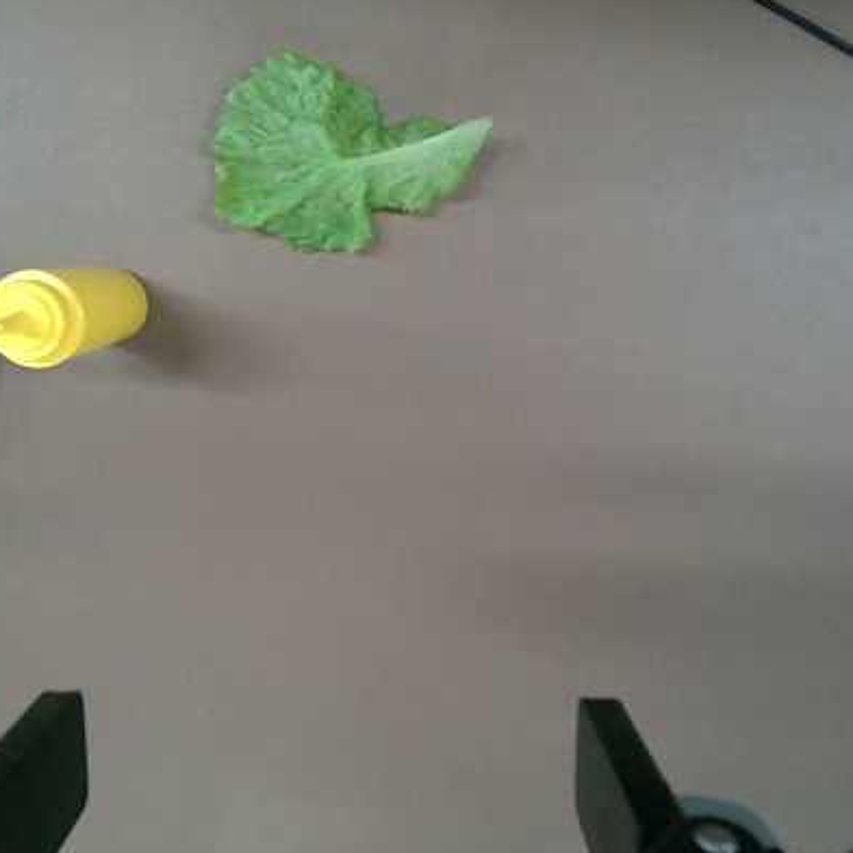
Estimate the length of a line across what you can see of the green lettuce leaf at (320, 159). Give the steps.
Actual size ≈ 14.3 cm
Edges: (218, 124), (437, 199)
Size in pixels = √((437 - 218)² + (199 - 124)²) = 231 px
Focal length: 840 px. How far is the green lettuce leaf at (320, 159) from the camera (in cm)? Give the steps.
Distance from the camera = focal length · actual size / size in pixels = 840 · 14.3 / 231 = 52.0 cm
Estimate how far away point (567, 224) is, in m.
0.54
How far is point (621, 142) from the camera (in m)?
0.54
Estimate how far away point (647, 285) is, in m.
0.55
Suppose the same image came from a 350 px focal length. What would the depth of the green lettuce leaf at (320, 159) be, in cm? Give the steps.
Distance from the camera = focal length · actual size / size in pixels = 350 · 14.3 / 231 = 21.7 cm
